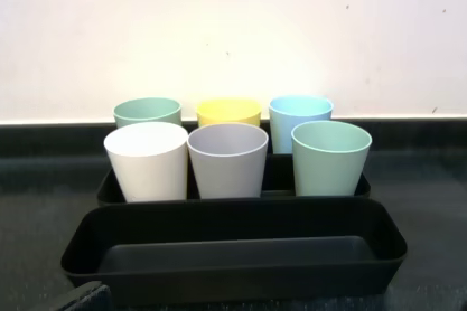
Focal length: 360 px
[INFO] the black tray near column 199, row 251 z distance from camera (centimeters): 33.1
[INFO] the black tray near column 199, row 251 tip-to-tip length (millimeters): 258
